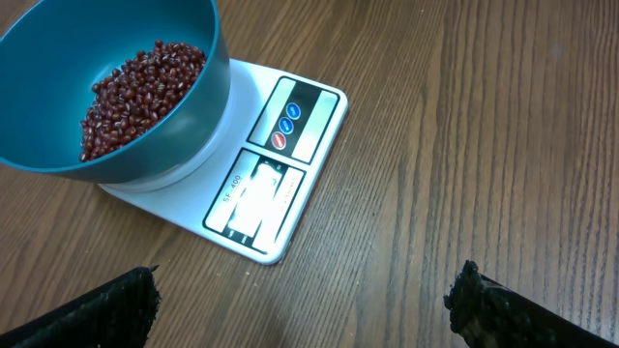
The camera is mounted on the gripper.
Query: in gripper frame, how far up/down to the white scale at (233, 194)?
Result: Down: 4.5 centimeters
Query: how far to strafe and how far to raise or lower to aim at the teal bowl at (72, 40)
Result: Left: 19.2 centimeters, up: 6.0 centimeters
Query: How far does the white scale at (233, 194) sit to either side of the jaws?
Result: Left: 5.8 centimeters
